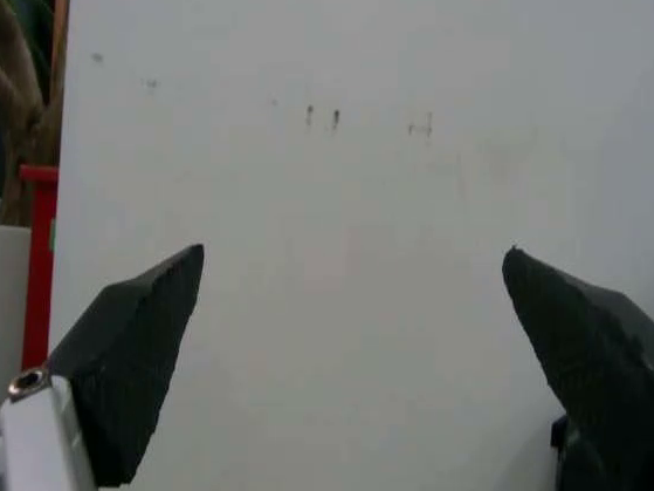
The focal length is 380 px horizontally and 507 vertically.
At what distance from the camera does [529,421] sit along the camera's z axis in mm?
424

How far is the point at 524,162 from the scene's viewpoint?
1.380ft

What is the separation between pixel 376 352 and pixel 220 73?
303 mm

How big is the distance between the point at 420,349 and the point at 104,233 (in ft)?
1.289

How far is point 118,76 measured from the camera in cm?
45.2

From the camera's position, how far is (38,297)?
0.603 meters

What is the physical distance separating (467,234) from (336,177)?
15.5cm

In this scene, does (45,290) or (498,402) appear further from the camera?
(45,290)

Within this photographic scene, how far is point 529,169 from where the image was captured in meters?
0.420

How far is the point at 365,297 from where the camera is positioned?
17.14 inches

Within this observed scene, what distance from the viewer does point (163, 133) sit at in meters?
0.450

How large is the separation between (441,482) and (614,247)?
272mm

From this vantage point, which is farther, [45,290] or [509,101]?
[45,290]

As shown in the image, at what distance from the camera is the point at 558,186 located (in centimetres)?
41.8

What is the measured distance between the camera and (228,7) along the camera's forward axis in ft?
1.449

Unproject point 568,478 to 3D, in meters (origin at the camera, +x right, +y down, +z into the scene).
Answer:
(0.242, 0.175, 0.376)

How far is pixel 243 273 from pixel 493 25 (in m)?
0.349

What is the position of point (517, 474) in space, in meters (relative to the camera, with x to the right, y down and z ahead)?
(0.217, 0.194, 0.426)

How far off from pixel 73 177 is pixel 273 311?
0.911 ft

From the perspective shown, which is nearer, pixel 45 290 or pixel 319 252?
pixel 319 252

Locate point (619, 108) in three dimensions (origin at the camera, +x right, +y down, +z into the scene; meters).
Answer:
(0.315, -0.110, 0.413)
